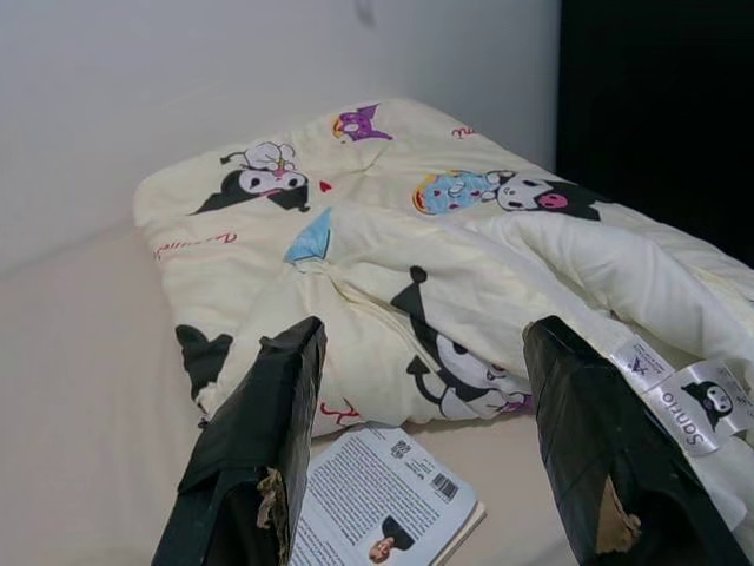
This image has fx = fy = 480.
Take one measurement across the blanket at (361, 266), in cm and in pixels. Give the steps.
True size ≈ 67.9 cm
Edges: (164, 285), (688, 235)
Size in the image = √((688 - 164)² + (285 - 235)²) = 526 px
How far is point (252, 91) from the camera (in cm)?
90.1
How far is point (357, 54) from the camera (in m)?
0.951
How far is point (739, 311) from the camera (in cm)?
36.0
